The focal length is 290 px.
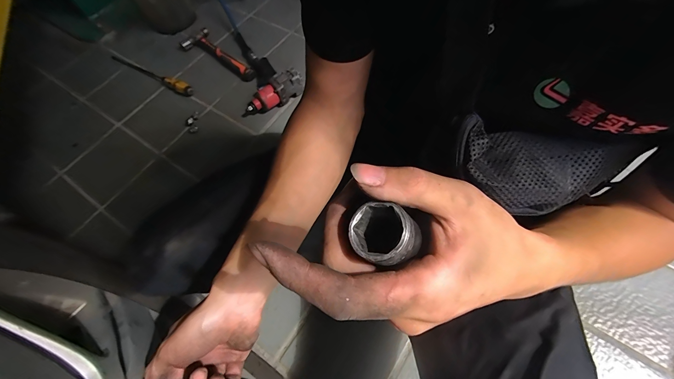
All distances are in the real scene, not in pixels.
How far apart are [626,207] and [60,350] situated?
48.3 centimetres

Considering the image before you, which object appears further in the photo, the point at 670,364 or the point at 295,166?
the point at 670,364

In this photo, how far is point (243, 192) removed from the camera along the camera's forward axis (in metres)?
0.389

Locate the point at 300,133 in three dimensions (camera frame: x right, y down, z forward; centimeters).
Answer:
(-3.9, -6.1, 31.9)

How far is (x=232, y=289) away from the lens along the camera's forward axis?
27.4cm

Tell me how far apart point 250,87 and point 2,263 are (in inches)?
30.41

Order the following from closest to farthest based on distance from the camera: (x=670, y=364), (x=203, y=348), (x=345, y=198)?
(x=345, y=198) → (x=203, y=348) → (x=670, y=364)

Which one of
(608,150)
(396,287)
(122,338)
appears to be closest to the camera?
(396,287)

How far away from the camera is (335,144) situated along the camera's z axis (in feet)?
1.072

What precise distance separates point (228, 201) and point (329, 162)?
155 millimetres

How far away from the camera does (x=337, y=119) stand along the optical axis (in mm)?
330

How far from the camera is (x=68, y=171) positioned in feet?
2.846

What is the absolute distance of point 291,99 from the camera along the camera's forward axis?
894mm

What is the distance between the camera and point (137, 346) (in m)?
0.312

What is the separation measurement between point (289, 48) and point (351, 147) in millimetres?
799

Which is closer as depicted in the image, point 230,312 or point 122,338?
point 230,312

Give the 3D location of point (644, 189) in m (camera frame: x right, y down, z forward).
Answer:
(0.284, 0.000, 0.270)

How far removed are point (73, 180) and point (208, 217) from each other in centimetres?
80.5

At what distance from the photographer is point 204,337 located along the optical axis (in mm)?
258

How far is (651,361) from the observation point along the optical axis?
555mm

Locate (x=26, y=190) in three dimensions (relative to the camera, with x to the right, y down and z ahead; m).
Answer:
(-0.829, 0.002, 0.782)

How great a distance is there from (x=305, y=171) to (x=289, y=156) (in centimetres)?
2.4

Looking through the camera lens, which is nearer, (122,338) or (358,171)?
(358,171)
